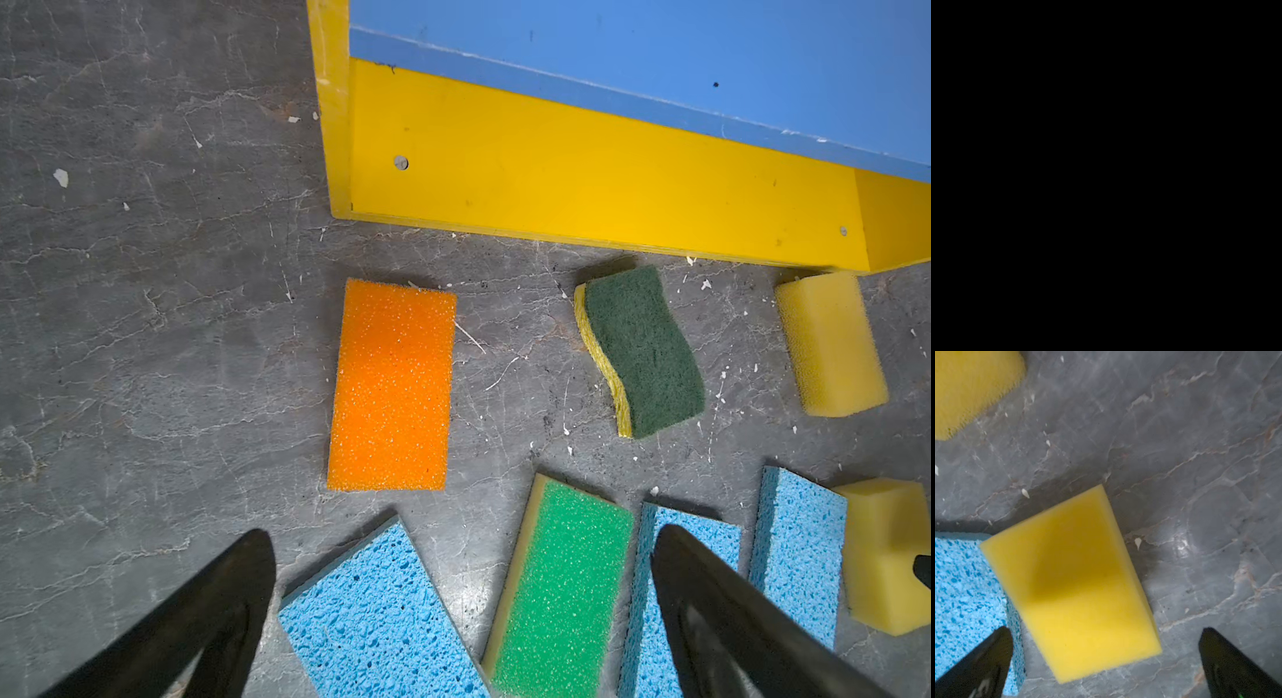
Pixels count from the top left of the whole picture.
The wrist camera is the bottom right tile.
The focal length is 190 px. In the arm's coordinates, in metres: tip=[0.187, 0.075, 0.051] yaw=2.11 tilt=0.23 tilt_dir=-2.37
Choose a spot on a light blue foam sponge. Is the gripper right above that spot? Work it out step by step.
Light blue foam sponge: at (943, 586)
Going straight down, the gripper lands at: (1111, 614)
Error right in the picture ≈ -0.114 m
Error up in the picture ≈ 0.003 m
Picture right, in the arm's axes = (cos(yaw), sin(yaw)) = (cos(2.11), sin(2.11)) = (-0.513, 0.858)
Picture up, in the arm's axes = (-sin(yaw), cos(yaw)) = (-0.858, -0.513)
Move = error right · picture right + error up · picture up = -0.114 · (-0.513, 0.858) + 0.003 · (-0.858, -0.513) = (0.056, -0.099) m
Target = tip + move = (0.187, 0.075) + (0.056, -0.099) = (0.243, -0.024) m
Length of the move = √(0.056² + (-0.099)²) = 0.114 m
Lined up (within 0.02 m)? 0.114 ≥ 0.02, so no
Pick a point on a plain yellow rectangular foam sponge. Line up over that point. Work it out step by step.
Plain yellow rectangular foam sponge: at (1073, 583)
Going straight down, the gripper lands at: (1111, 614)
Error right in the picture ≈ -0.021 m
Error up in the picture ≈ 0.018 m
Picture right, in the arm's axes = (cos(yaw), sin(yaw)) = (cos(2.11), sin(2.11)) = (-0.513, 0.858)
Picture up, in the arm's axes = (-sin(yaw), cos(yaw)) = (-0.858, -0.513)
Move = error right · picture right + error up · picture up = -0.021 · (-0.513, 0.858) + 0.018 · (-0.858, -0.513) = (-0.005, -0.027) m
Target = tip + move = (0.187, 0.075) + (-0.005, -0.027) = (0.182, 0.048) m
Length of the move = √((-0.005)² + (-0.027)²) = 0.027 m
Lined up to begin with (within 0.02 m)? 0.027 ≥ 0.02, so no
